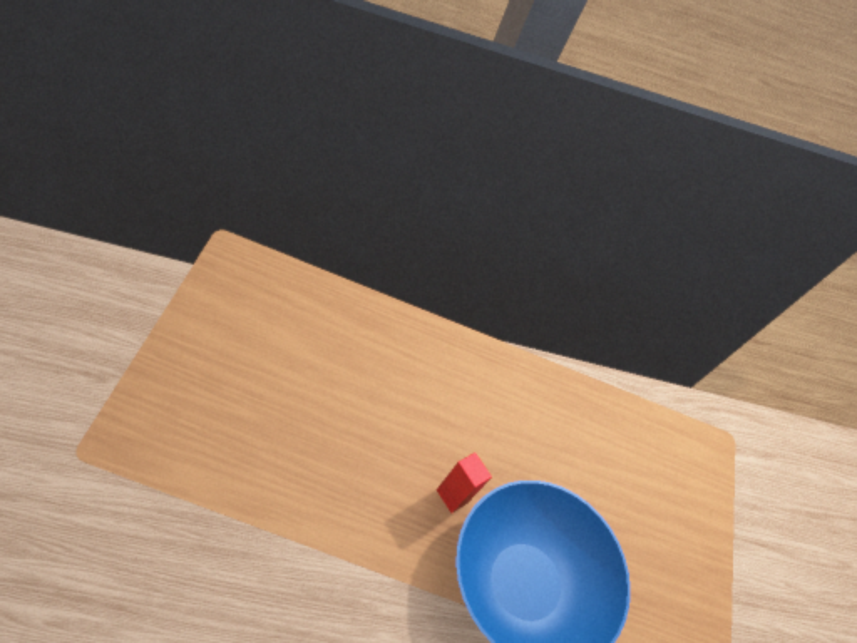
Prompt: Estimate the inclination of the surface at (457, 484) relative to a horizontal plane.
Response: 90 deg

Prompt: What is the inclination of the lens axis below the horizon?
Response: 54 deg

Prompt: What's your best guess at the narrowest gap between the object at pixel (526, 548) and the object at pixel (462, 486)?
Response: 0.3in

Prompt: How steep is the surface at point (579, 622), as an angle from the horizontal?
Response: 42 deg

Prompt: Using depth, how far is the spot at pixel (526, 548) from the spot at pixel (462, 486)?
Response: 4.2in

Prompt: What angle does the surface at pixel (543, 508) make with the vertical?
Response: 38 deg

